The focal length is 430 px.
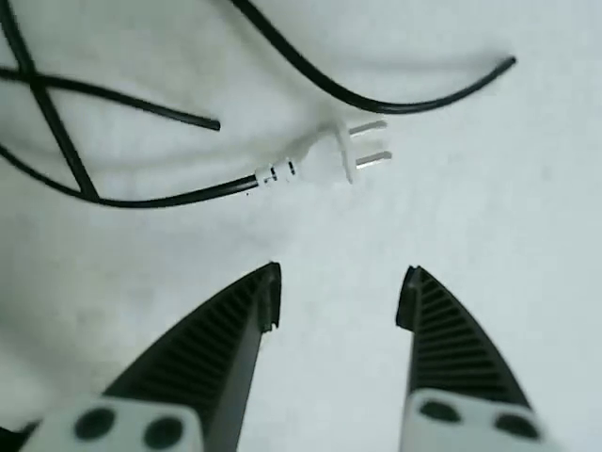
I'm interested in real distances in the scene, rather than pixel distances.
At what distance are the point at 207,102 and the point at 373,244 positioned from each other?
9.2 cm

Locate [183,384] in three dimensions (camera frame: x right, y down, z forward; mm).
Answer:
(-22, 33, 86)

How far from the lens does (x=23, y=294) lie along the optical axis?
0.688ft

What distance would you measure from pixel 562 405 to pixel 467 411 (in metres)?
0.201

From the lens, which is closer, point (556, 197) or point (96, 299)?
point (556, 197)

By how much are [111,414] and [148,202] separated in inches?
4.73

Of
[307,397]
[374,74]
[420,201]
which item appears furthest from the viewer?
[307,397]

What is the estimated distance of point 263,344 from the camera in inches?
8.60

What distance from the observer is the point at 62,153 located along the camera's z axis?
0.564ft

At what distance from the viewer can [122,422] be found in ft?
0.238

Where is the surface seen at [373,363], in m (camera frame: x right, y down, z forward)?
(0.040, 0.074, 0.221)

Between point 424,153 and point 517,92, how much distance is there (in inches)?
1.52

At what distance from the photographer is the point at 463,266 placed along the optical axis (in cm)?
19.3

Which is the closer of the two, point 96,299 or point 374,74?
point 374,74

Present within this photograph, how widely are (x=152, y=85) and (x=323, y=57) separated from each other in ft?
0.211

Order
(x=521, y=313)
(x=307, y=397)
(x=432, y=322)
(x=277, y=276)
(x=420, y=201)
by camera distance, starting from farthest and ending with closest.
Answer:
1. (x=307, y=397)
2. (x=521, y=313)
3. (x=420, y=201)
4. (x=277, y=276)
5. (x=432, y=322)

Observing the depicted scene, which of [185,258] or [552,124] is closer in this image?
[552,124]

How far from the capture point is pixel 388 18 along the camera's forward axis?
14.8cm

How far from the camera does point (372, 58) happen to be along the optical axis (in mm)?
154

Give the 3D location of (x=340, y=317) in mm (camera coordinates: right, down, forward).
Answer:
(22, 48, 209)

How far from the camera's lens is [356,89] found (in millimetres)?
160

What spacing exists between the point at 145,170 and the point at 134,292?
0.065 meters

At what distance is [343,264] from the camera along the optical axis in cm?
19.5
